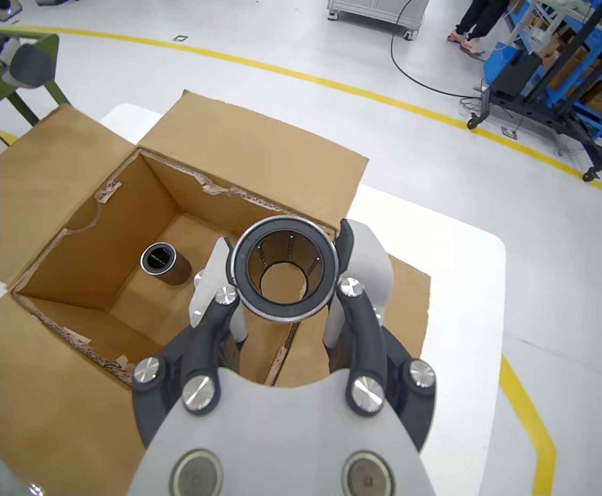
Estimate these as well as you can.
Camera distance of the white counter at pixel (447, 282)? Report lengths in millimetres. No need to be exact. Approximately 410 mm
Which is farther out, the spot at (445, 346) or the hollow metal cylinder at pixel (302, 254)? The spot at (445, 346)
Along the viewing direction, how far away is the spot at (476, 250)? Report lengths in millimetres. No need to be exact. Approximately 439 mm
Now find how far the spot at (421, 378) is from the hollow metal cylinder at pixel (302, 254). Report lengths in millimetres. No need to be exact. Approximately 75 mm
